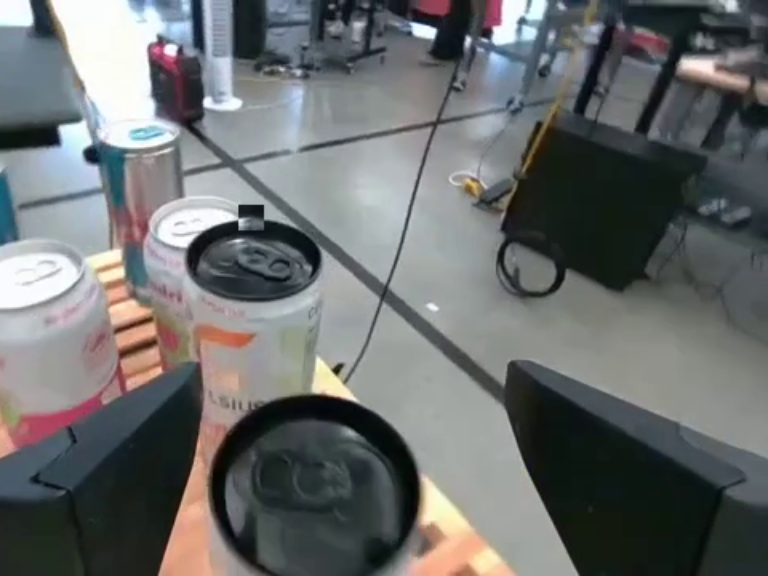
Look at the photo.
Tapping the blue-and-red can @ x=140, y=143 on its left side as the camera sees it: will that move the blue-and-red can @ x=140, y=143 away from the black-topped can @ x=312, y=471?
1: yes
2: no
2
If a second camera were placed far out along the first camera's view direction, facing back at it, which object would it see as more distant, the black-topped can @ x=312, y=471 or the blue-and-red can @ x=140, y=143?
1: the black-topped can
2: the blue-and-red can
1
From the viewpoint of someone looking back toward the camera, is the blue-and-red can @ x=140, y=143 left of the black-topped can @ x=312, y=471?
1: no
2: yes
1
